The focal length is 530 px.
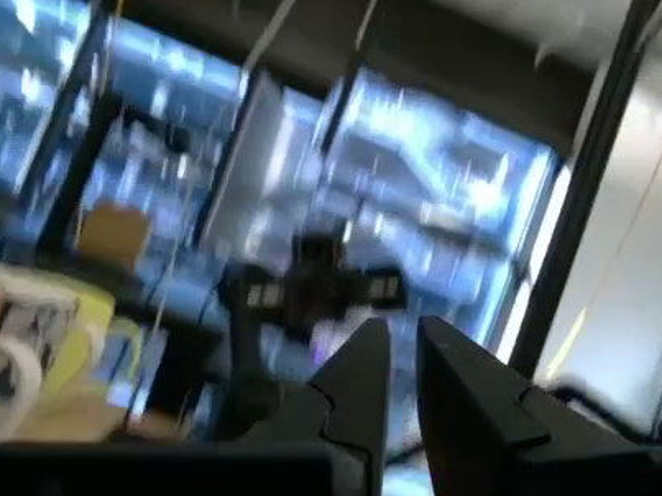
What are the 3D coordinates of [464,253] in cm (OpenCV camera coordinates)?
(65.0, 2.8, 257.1)

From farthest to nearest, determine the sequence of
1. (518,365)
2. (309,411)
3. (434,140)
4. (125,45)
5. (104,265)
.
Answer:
(434,140)
(125,45)
(104,265)
(518,365)
(309,411)

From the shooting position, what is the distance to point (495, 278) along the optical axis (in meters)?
2.593

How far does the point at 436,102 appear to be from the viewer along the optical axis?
2.527 meters

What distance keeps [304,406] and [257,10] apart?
2.540 metres

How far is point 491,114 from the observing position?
8.421 ft

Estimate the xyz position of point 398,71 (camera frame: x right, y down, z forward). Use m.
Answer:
(0.319, -0.832, 2.495)

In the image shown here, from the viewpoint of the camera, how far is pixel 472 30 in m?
2.549

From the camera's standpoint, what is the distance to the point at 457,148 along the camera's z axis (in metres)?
2.545

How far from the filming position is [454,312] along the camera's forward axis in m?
2.567

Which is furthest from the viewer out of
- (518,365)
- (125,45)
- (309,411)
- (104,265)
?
(125,45)

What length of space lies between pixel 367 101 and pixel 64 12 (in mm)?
1367

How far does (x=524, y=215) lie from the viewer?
8.528 feet

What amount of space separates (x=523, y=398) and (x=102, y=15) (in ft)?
8.732

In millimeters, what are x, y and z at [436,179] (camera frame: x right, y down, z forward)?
(506, -327, 2537)

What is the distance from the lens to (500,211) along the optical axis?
2584 mm

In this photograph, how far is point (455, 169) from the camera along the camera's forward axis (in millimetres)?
2549

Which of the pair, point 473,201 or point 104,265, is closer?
point 104,265

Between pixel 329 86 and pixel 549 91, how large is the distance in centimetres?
111.2

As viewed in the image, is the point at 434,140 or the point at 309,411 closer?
the point at 309,411

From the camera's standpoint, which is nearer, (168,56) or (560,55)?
(168,56)

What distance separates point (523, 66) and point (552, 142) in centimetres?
40.2

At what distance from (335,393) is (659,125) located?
3022 mm
